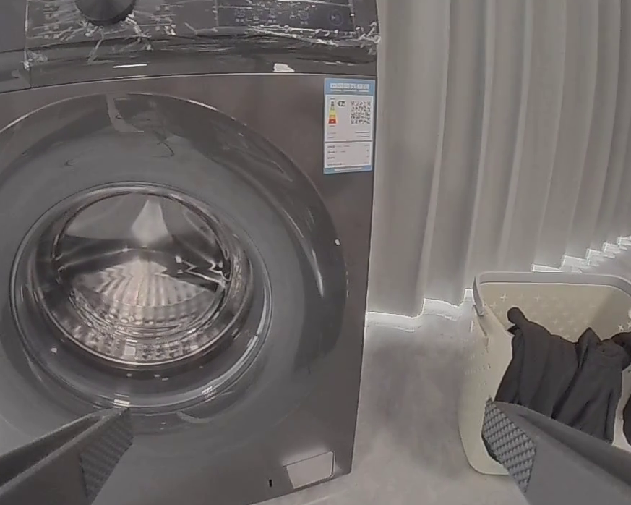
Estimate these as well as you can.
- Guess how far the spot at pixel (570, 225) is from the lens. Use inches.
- 55.8 in.
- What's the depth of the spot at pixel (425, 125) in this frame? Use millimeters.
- 973 mm.
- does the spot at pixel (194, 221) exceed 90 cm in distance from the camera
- No.
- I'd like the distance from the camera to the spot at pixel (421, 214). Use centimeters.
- 107.2 cm.
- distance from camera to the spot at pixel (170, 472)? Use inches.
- 20.5 in.
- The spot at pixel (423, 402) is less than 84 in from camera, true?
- Yes.
